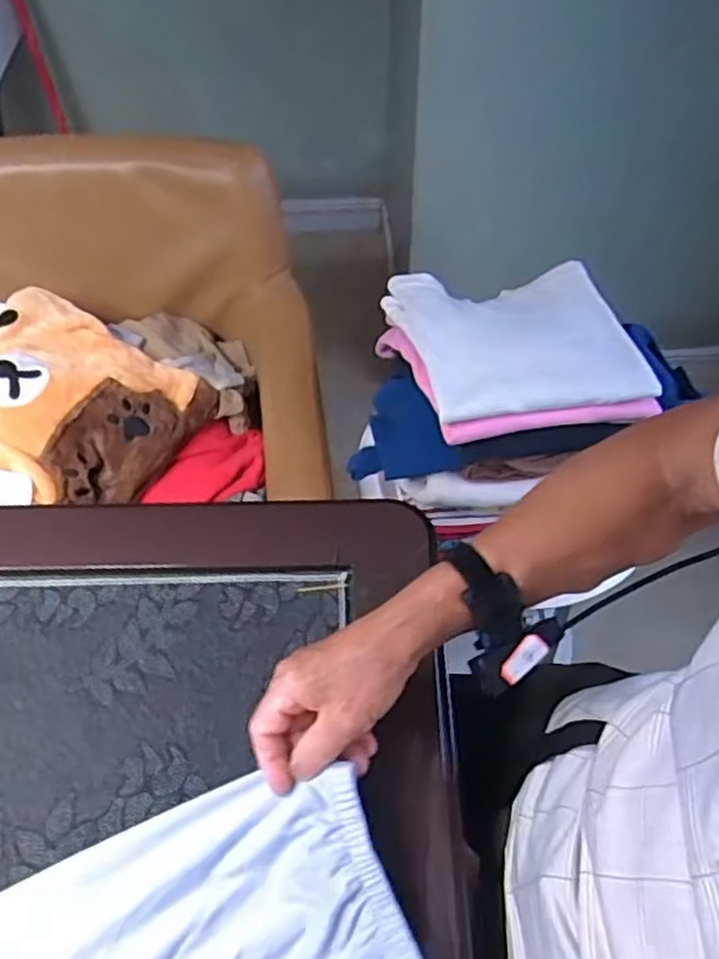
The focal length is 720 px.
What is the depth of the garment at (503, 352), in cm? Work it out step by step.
Opposite edges: (388, 284), (660, 394)
Physical size ~ 32.0 cm
Size in the image = sqrt((660 - 388)**2 + (394 - 284)**2) = 293 px
Distance = focal length * physical size / size in the image = 720 * 32.0 / 293 = 78.6 cm
